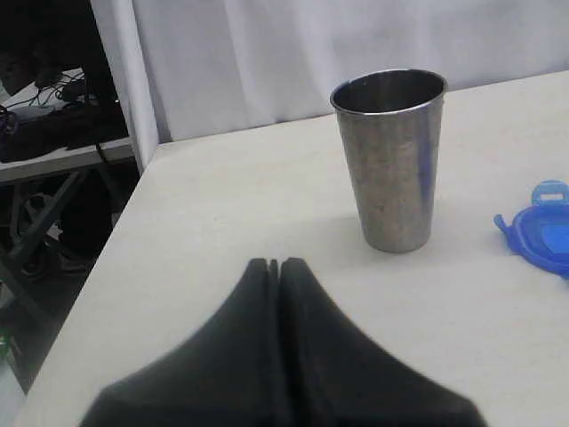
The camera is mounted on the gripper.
### Depth to point (224, 77), please. Report lengths in cm.
The depth is 65.4 centimeters.

### What distance separates point (74, 87) from the camera, in cm?
111.2 centimeters, roughly.

### Depth ordering question: point (172, 221) in front of point (215, 35) relative to the camera? (Y/N)
Y

### Which one is farther, camera-wise: point (396, 211) or point (244, 176)?
That would be point (244, 176).

### Give me the depth of point (147, 25). Report lengths in cm.
Around 61.4 centimeters.

